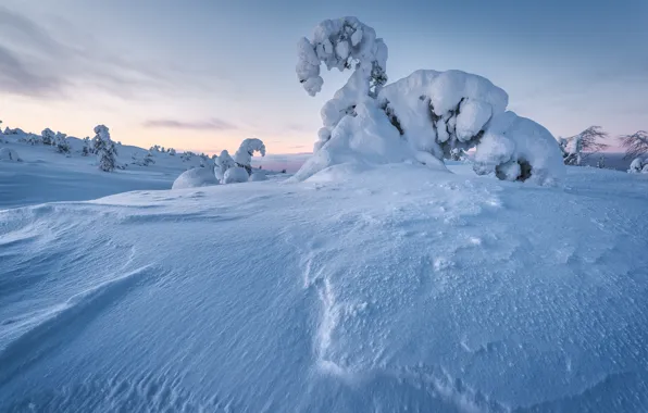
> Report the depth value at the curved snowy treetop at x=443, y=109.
405.0 cm or so.
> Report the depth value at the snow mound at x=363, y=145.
460.0 cm or so.
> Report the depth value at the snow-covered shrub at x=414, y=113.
444.8 cm or so.
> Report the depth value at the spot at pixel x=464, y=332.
138.8 cm or so.
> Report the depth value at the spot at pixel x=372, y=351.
134.6 cm or so.
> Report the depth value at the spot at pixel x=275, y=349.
137.9 cm or so.
